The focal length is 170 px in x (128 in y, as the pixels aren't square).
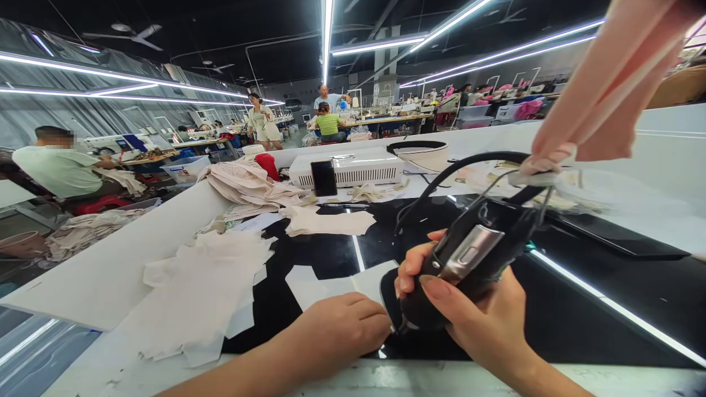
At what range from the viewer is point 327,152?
0.736m

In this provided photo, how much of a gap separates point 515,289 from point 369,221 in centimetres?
30.4

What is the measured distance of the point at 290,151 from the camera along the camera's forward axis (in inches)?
29.82

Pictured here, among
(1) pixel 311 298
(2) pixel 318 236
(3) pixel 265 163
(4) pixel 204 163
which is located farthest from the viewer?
(4) pixel 204 163

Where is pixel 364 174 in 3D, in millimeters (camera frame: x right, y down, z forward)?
(36, -113, 631)

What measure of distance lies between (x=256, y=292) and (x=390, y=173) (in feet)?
1.885

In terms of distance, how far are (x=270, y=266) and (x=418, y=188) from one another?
1.720 feet

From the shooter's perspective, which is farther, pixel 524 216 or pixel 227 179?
pixel 227 179

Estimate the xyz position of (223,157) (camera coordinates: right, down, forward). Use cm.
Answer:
(-262.9, -111.9, 308.2)

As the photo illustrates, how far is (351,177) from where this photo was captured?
631 millimetres

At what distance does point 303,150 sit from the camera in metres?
0.762

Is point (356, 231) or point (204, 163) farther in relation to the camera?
point (204, 163)

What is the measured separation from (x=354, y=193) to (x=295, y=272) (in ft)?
1.189

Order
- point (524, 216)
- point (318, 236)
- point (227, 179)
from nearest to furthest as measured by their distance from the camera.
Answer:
point (524, 216) → point (318, 236) → point (227, 179)

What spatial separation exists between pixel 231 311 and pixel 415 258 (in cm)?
29.8

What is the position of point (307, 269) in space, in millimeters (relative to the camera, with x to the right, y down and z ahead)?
(-86, 176, 314)

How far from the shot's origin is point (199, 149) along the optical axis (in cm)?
286.6

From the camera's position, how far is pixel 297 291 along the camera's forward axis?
274 mm

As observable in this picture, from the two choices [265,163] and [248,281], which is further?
[265,163]

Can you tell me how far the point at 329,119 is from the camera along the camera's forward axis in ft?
8.500

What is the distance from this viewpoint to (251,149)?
0.667m

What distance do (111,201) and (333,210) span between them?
8.319 ft

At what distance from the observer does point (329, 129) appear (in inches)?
103.43
